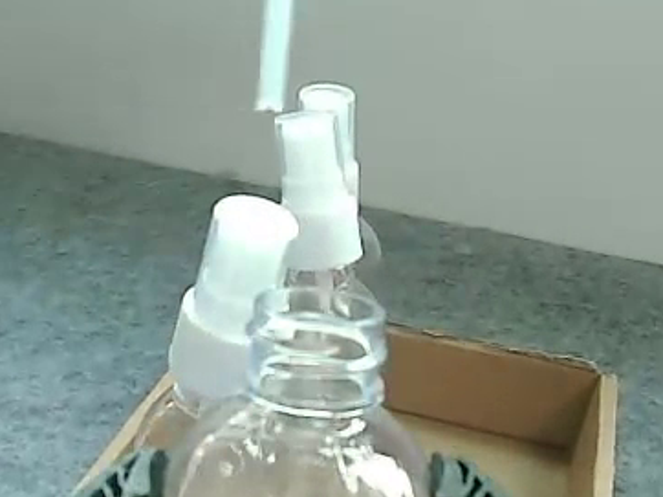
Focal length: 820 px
- Do you think the spot at x=323, y=186 or the spot at x=662, y=92 is closer to the camera? Format: JSON
- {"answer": "spot at x=323, y=186"}
- The spot at x=442, y=433 vs the spot at x=125, y=83: is the first one nearer the camera? Format: JSON
- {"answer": true}
- From the camera, how far is the spot at x=187, y=123, in cm? Format: JSON
- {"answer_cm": 52.8}
- The spot at x=127, y=277 to the spot at x=585, y=305, how far, in cm? Format: JSON
- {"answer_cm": 23.4}
- Give an estimate of the distance between the spot at x=125, y=83 and the spot at x=187, y=123. (in cm) Format: JSON
- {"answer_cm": 4.7}
- How far away does the spot at x=585, y=305 sit from the point where this was shot, in cm? Format: JSON
- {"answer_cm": 41.6}
- I want to know how far the spot at x=127, y=277 is from the camera. (in cm) Format: JSON
- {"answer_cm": 42.6}
